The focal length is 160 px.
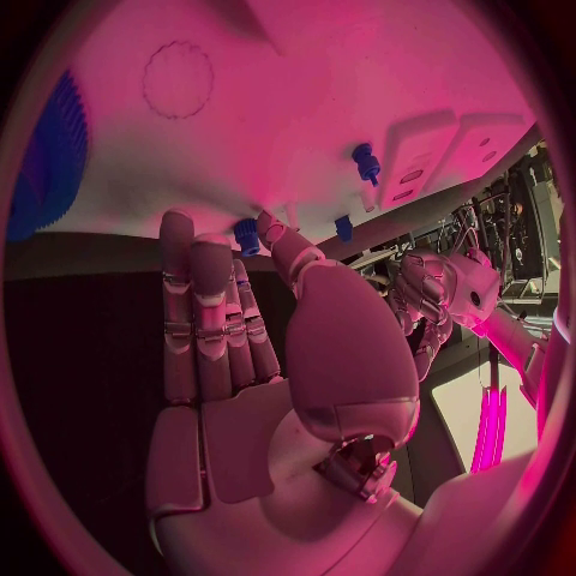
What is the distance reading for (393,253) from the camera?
1.326 meters

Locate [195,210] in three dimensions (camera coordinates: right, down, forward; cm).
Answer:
(-5.4, -3.9, 8.7)

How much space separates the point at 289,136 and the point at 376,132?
5.2cm

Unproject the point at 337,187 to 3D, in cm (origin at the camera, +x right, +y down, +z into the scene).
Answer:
(4.5, -6.5, 11.7)

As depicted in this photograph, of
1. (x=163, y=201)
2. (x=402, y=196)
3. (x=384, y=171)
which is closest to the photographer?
(x=163, y=201)

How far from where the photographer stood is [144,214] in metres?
0.068

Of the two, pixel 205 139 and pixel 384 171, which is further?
pixel 384 171

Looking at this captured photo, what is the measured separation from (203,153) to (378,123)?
0.089 metres

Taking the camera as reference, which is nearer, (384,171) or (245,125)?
(245,125)

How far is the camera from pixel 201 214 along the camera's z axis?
93 millimetres

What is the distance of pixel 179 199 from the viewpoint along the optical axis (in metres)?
0.073

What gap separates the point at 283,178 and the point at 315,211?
64 mm

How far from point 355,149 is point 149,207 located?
121 mm

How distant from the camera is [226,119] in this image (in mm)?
46

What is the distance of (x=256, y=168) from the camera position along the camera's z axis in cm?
7.6

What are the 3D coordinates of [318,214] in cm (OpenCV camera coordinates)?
(3.6, -6.0, 15.4)

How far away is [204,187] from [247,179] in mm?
24

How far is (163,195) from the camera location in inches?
2.53

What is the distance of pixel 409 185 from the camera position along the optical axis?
11.7cm

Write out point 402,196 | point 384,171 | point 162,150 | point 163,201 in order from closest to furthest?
point 162,150, point 163,201, point 384,171, point 402,196

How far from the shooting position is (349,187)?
0.120m

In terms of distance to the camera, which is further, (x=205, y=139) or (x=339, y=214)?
(x=339, y=214)

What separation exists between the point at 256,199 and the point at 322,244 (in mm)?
195
